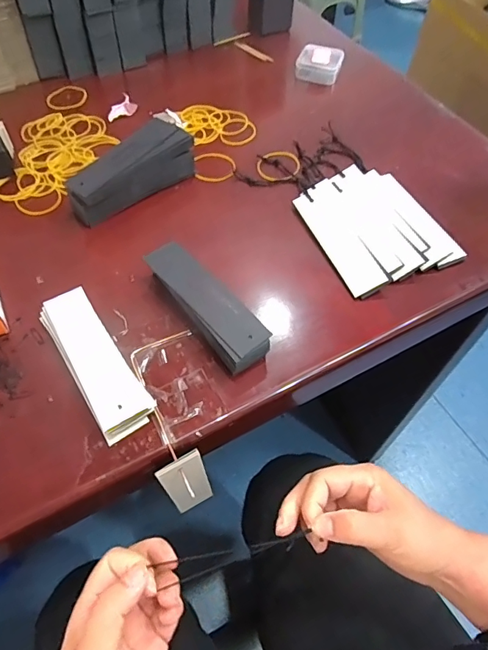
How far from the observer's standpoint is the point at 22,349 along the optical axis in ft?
1.207

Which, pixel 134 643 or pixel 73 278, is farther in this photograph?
pixel 73 278

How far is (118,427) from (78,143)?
1.123 feet

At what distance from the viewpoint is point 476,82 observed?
1.411 m

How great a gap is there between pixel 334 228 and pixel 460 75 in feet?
4.498

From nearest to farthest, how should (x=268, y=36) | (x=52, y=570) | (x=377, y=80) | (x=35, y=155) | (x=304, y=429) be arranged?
1. (x=35, y=155)
2. (x=377, y=80)
3. (x=268, y=36)
4. (x=52, y=570)
5. (x=304, y=429)

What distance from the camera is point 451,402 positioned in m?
1.141

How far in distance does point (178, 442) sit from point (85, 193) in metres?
0.239

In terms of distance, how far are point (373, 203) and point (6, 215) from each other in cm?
35.7

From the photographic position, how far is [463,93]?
1.471 meters

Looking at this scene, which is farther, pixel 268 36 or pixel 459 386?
pixel 459 386

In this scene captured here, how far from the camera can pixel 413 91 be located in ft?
1.844

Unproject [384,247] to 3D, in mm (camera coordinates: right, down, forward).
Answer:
(127, -70, 416)

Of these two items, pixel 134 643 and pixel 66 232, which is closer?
pixel 134 643

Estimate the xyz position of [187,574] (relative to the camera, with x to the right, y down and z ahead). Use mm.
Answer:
(-114, 505, 933)

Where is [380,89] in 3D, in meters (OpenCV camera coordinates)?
(0.166, -0.287, 0.562)

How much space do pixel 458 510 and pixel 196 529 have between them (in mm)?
568

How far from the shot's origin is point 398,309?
0.403m

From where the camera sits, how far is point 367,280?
15.92 inches

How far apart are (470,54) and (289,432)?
125.8 cm

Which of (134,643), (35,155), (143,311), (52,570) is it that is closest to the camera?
(134,643)

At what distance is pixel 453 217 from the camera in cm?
44.4

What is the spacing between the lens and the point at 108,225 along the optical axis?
1.464 feet
